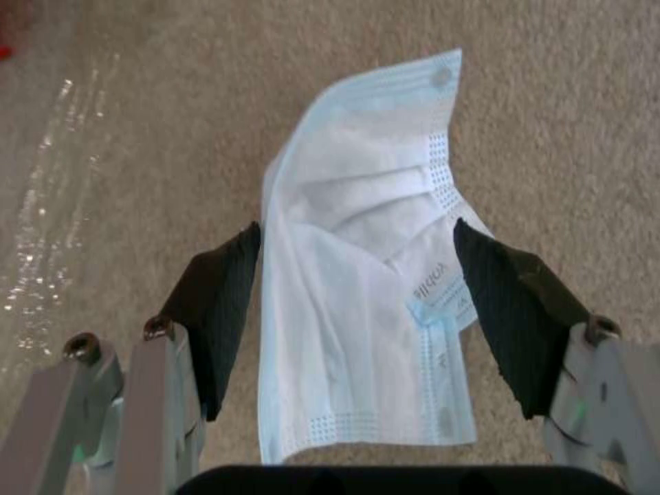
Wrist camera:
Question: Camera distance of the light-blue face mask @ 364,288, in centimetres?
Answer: Somewhere near 14.7 cm.

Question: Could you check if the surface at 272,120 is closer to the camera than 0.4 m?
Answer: yes

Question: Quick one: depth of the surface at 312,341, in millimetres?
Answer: That's 144 mm.

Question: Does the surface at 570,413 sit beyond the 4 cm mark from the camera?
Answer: yes

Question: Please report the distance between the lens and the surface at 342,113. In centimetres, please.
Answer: It's roughly 13.9 cm from the lens.

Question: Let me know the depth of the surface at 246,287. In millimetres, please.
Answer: Its depth is about 116 mm.

